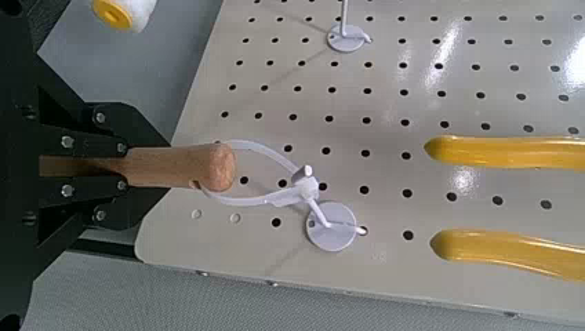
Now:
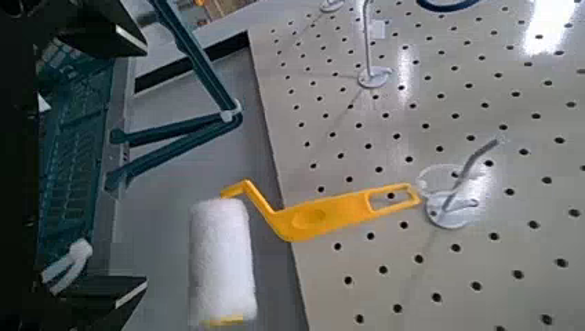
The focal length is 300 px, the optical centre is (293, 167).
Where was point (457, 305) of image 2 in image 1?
[309, 97]
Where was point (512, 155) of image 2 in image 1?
[424, 18]
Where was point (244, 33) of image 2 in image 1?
out of view
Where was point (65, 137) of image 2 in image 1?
out of view
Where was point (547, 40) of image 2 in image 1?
out of view
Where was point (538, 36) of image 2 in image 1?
out of view
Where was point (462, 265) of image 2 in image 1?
[331, 75]
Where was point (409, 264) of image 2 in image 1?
[291, 64]
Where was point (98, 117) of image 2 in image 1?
out of view
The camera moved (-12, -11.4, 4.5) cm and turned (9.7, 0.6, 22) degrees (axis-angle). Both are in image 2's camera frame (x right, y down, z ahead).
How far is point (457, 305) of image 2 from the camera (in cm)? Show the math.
Match in image 1: (309, 97)
Lens distortion: small
With the camera's turn undone = (309, 97) rotated by (-9.7, -0.6, -22) degrees = (288, 148)
Parallax in x = 288 - 457 = -169 px
Pixels from centre = 288 - 293 = -5 px
Depth = (focal length * move right - pixels from centre * move ahead) / parallax = (300 * (-12) - (-5) * 4.5) / (-169) = (-3600 - (-22.5)) / (-169) = -3577.5 / (-169) = 21.2 cm
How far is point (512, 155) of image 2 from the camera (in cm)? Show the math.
Match in image 1: (424, 18)
Lens distortion: small
With the camera's turn undone = (424, 18) rotated by (-9.7, -0.6, -22) degrees = (360, 43)
Parallax in x = 360 - 512 = -152 px
Pixels from centre = 360 - 293 = 67 px
Depth = (focal length * move right - pixels from centre * move ahead) / parallax = (300 * (-12) - 67 * 4.5) / (-152) = (-3600 - 301.5) / (-152) = -3901.5 / (-152) = 25.7 cm
